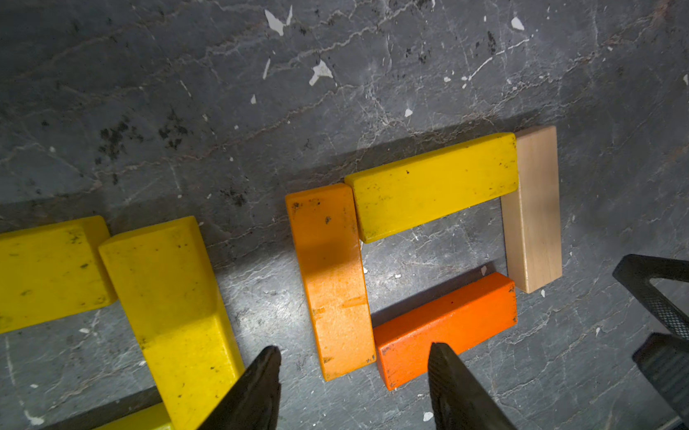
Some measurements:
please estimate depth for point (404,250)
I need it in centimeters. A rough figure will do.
15

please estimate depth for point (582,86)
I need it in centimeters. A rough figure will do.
16

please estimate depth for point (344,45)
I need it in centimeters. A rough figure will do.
12

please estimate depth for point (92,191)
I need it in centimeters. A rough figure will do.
11

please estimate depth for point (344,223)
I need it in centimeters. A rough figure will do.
12

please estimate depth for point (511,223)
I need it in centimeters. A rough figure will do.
16

